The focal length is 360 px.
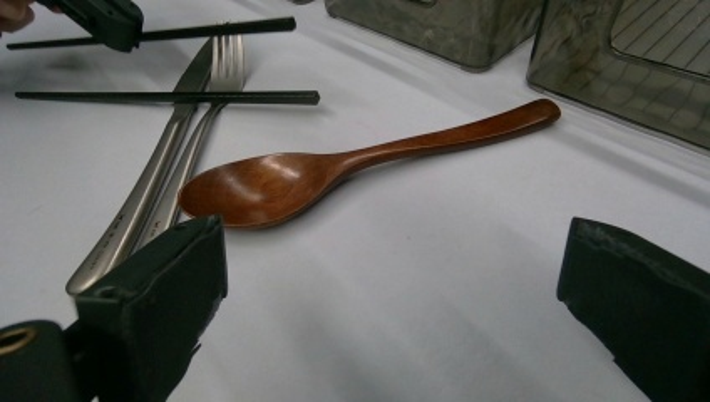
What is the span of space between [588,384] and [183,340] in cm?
11.2

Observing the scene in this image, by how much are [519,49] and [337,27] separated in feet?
0.42

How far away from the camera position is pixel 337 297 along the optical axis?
136 mm

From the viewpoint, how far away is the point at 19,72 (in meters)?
0.30

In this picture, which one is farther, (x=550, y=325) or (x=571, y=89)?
(x=571, y=89)

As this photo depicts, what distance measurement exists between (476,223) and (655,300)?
82 mm

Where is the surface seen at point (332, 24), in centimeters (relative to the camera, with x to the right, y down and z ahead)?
(-1.6, -13.4, 27.4)

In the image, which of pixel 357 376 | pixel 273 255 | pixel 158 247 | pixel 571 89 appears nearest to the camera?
pixel 158 247

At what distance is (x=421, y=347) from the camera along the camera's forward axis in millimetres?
120

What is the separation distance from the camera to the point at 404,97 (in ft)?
0.67

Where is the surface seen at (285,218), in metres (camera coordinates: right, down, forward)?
(-0.029, 0.007, 0.155)

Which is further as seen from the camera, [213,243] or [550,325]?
[550,325]

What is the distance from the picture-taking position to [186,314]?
69 millimetres

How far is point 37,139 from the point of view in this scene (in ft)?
0.77

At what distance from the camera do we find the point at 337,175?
0.530 feet

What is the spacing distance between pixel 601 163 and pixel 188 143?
0.21 meters

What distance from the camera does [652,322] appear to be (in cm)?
6.7

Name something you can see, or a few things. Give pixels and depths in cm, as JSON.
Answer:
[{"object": "wooden spoon", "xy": [335, 168], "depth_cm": 16.3}]
